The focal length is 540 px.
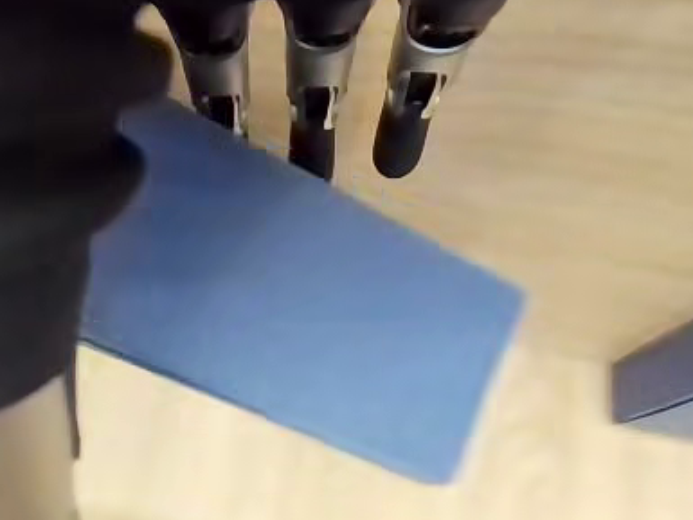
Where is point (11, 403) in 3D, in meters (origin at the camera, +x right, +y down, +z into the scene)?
(-0.033, 0.014, 0.048)

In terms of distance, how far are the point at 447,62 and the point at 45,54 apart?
0.103 m

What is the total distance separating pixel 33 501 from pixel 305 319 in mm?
58

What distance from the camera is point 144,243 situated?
79mm

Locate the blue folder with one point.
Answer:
[287,304]

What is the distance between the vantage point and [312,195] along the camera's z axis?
0.341 feet

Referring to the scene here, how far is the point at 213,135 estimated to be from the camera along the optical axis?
0.315 feet

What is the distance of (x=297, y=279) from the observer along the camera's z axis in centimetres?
9.4

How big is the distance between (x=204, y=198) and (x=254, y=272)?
1.5 cm

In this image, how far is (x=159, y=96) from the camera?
0.056 metres

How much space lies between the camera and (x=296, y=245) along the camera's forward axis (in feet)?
0.319

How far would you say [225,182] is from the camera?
9.4cm

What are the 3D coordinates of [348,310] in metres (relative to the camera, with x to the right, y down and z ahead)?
(0.000, 0.009, 0.097)

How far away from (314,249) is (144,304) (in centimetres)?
3.4

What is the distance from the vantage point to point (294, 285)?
0.306ft
